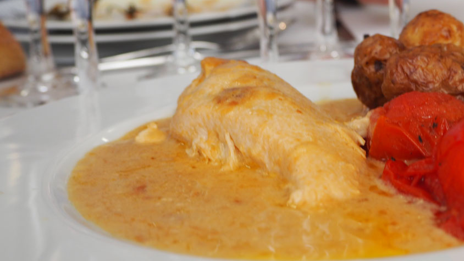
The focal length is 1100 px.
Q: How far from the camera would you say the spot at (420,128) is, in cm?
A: 38 cm
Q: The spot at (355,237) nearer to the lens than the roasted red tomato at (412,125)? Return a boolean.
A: true
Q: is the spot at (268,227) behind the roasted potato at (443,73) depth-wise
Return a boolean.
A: false
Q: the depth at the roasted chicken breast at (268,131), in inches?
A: 14 in
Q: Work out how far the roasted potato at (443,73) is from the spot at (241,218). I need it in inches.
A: 4 in
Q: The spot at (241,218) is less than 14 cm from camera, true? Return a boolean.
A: false
